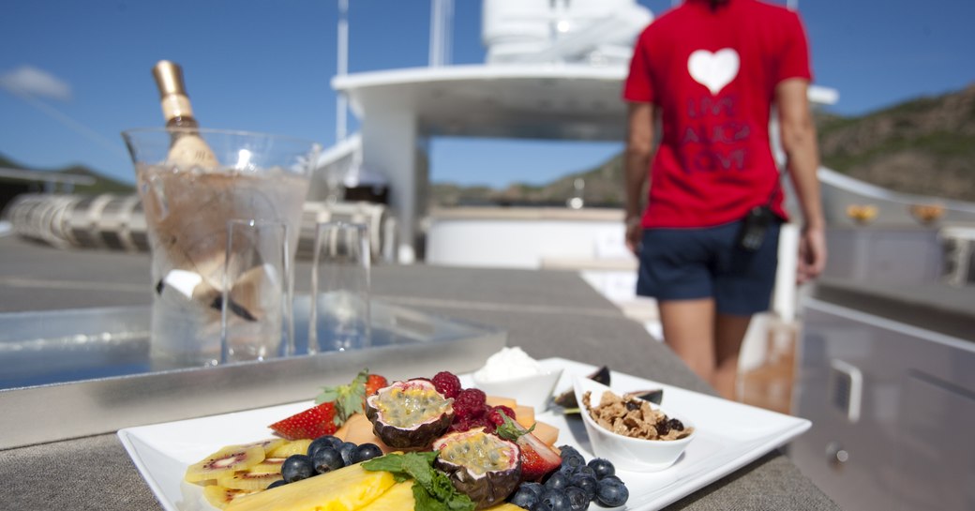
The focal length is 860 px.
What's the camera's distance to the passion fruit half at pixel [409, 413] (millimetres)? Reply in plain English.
It's about 551 millimeters away.
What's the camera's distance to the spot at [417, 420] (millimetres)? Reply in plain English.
It's about 543 millimeters away.
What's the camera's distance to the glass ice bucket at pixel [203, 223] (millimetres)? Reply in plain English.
It's about 761 millimeters away.
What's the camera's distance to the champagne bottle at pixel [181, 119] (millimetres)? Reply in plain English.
It's about 821 millimeters away.
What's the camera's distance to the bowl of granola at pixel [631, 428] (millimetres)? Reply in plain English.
It's about 604 millimeters away.
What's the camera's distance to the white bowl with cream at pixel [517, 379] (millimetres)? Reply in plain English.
It's about 703 millimeters away.
